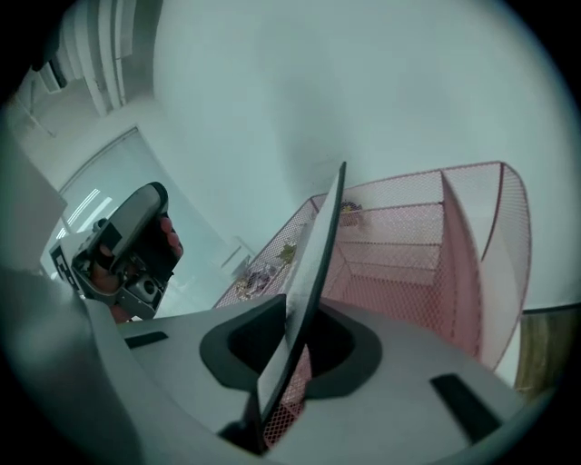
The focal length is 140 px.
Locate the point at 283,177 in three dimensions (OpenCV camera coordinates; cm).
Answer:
(-3.2, -21.9, 56.7)

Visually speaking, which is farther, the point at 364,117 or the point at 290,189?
the point at 290,189

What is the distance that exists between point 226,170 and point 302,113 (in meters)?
0.529

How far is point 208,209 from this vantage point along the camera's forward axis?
108.0 cm

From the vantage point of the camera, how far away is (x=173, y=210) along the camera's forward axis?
956 millimetres

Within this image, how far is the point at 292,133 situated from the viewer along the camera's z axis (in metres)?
0.417

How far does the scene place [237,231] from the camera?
3.604 feet

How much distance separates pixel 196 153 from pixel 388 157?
103.2cm

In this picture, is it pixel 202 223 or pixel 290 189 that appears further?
pixel 202 223

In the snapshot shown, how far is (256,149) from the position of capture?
1.762ft

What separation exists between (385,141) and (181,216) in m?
1.401

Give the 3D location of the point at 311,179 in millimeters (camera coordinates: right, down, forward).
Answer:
(79, -187, 503)

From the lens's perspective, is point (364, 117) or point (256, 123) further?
point (256, 123)

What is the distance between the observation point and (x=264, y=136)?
1.569 ft

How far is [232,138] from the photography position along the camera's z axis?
552 mm

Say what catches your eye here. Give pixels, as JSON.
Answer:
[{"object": "notebook", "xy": [318, 237]}]

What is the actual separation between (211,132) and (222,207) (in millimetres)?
540

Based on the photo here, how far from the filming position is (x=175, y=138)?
2.392 ft
